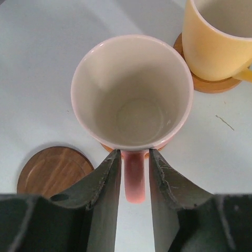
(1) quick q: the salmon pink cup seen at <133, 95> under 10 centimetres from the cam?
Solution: no
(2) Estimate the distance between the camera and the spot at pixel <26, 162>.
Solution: 26.3 centimetres
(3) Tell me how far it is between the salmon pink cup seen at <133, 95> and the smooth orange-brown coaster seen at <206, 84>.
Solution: 8.6 centimetres
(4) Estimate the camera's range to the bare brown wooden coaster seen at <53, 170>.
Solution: 25.2 centimetres
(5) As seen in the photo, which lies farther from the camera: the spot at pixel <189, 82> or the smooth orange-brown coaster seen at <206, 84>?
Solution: the smooth orange-brown coaster seen at <206, 84>
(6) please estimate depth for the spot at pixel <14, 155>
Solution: 26.6 centimetres
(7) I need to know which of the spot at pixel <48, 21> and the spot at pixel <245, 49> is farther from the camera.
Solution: the spot at pixel <48, 21>
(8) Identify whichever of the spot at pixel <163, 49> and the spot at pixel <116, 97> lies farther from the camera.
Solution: the spot at pixel <116, 97>
